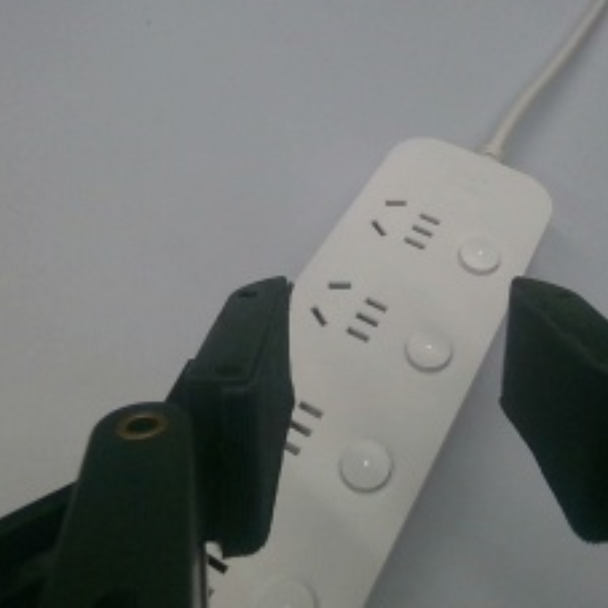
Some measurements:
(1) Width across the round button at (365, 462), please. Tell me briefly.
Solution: That'd be about 14 mm.
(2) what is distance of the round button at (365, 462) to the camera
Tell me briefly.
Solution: Somewhere near 166 mm.
